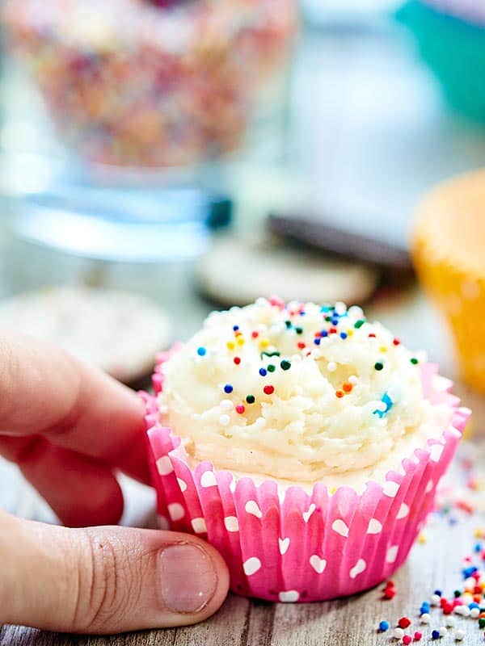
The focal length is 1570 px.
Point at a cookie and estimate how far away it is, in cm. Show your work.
Position in the image: (280, 274)
Edge pixels: (199, 267), (377, 282)
Size in the image = √((377 - 199)² + (282 - 267)²) = 179 px
Real size ≈ 4.8 cm
Distance from the camera = focal length · real size / size in the image = 1570 · 4.8 / 179 = 42.1 cm
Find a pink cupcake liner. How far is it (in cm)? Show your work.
Position in the image: (301, 518)
Edge pixels: (160, 513), (427, 513)
Size in the image = 427 - 160 = 267 px
Real size ≈ 4.7 cm
Distance from the camera = focal length · real size / size in the image = 1570 · 4.7 / 267 = 27.6 cm
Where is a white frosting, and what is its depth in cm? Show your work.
Position in the image: (297, 396)
Edge pixels: (164, 381), (450, 413)
Size in the image = √((450 - 164)² + (413 - 381)²) = 288 px
Real size ≈ 5.0 cm
Distance from the camera = focal length · real size / size in the image = 1570 · 5.0 / 288 = 27.3 cm
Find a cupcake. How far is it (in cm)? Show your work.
Position in the image: (299, 446)
Edge pixels: (158, 363), (425, 516)
Size in the image = √((425 - 158)² + (516 - 363)²) = 308 px
Real size ≈ 5.4 cm
Distance from the camera = focal length · real size / size in the image = 1570 · 5.4 / 308 = 27.5 cm
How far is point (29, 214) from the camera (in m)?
0.462
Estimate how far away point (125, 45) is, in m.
0.416
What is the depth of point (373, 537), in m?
0.276
